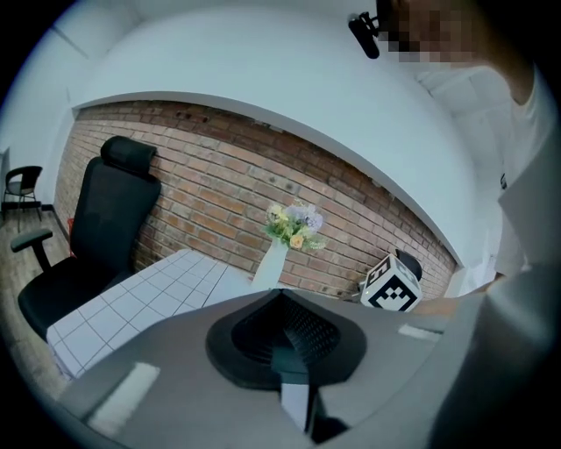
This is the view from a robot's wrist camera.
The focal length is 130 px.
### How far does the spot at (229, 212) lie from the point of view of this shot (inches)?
The camera is 22 inches from the spot at (229, 212).

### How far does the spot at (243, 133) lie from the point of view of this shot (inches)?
The camera is 21 inches from the spot at (243, 133).

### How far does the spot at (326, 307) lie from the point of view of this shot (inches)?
The camera is 3 inches from the spot at (326, 307).

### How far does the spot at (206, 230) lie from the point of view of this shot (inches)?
The camera is 22 inches from the spot at (206, 230).

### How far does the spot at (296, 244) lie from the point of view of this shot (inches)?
The camera is 15 inches from the spot at (296, 244).

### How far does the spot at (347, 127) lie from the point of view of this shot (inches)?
The camera is 18 inches from the spot at (347, 127).

